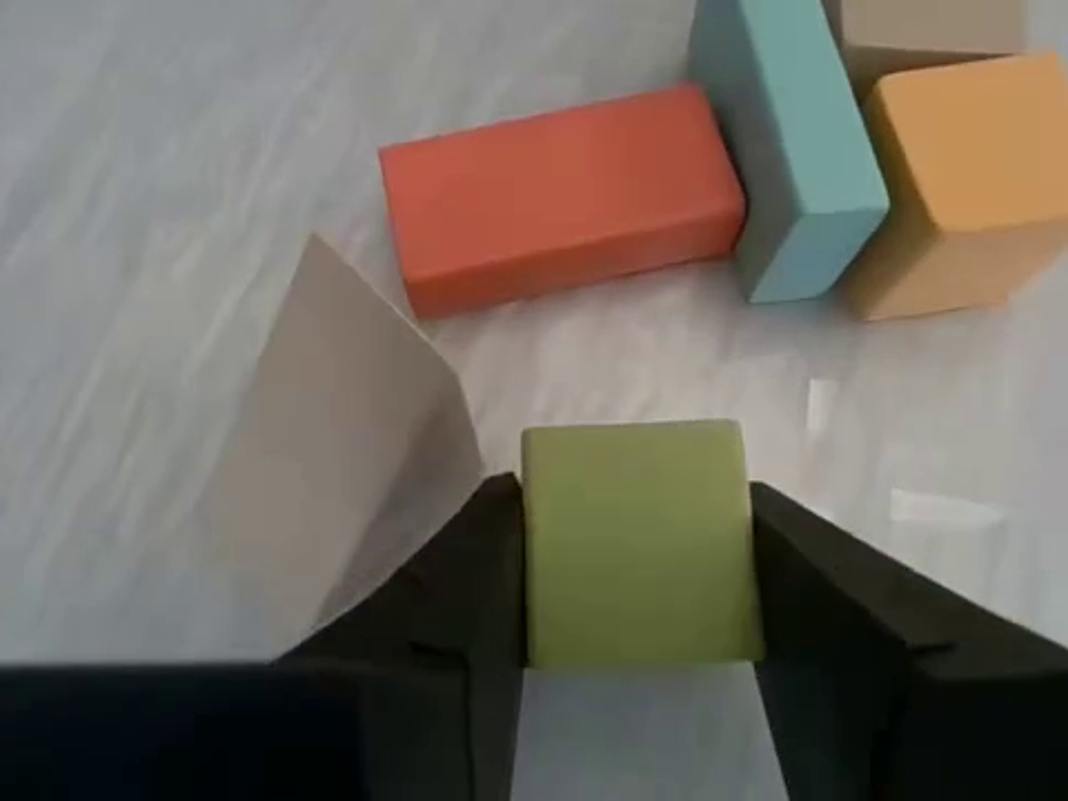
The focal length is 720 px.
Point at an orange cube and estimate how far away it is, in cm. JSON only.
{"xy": [982, 145], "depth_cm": 10.9}
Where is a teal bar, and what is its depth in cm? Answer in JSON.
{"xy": [784, 134], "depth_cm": 11.2}
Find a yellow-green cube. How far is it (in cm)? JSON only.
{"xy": [639, 546], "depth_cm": 9.1}
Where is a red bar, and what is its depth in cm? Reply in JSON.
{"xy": [561, 196], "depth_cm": 12.7}
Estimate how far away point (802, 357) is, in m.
0.13
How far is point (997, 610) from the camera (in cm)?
11.9
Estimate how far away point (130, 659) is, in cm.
12.0
